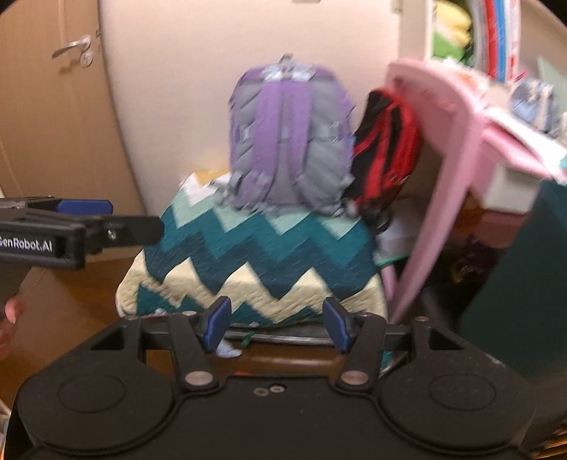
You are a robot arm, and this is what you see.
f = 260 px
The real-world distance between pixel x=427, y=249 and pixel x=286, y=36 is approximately 694 millimetres.
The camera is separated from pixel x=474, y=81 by 376 millimetres.
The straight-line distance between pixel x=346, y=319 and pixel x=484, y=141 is 385 millimetres.
